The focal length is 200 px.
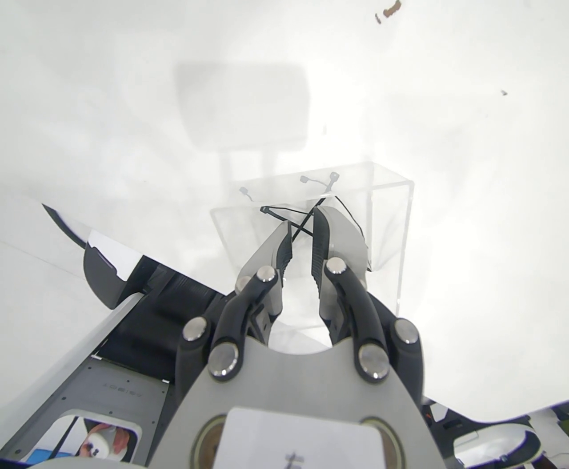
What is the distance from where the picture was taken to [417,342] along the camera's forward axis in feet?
0.217

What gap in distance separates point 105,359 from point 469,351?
67.1 centimetres

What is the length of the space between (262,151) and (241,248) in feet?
0.245

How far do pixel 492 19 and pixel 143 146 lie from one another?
19.5 centimetres

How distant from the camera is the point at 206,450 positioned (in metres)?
0.044

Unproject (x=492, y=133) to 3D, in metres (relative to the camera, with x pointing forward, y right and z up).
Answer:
(0.119, 0.114, 0.051)

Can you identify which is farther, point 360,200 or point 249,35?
point 360,200

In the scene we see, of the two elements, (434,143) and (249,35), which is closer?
(249,35)

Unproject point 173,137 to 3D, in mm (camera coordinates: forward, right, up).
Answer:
(116, -75, 48)

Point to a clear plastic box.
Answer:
(392,186)

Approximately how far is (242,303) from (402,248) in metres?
0.132

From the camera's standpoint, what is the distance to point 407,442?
0.148 ft

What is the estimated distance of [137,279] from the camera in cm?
58.2

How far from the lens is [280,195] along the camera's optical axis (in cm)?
13.4

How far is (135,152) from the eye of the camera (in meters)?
0.119

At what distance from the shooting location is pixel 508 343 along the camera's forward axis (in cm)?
21.8

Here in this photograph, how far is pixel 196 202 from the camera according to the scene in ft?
0.440

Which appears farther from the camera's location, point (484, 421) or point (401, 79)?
point (484, 421)
